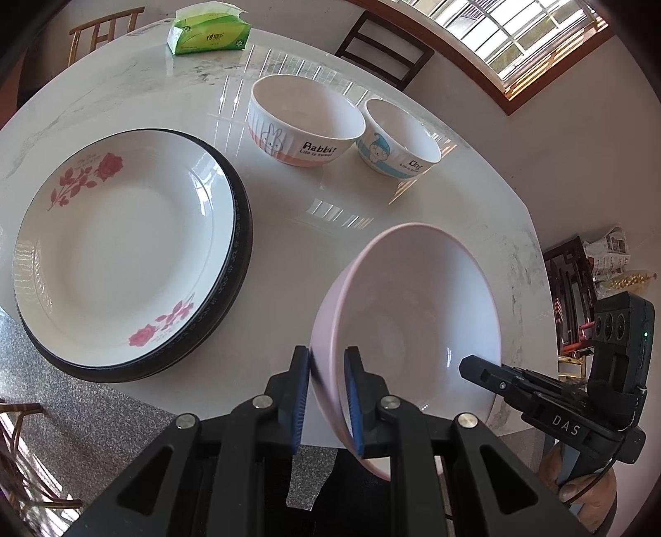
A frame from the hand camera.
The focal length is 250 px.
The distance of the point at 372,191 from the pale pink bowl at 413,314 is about 6.2 in.
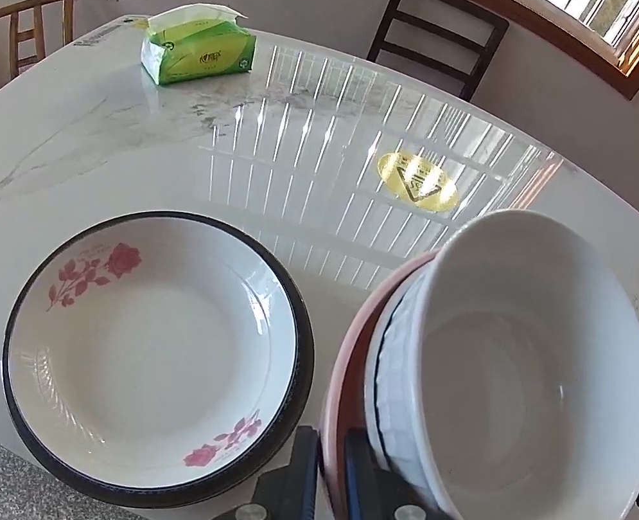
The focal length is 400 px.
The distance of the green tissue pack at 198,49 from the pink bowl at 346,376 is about 18.6 in.
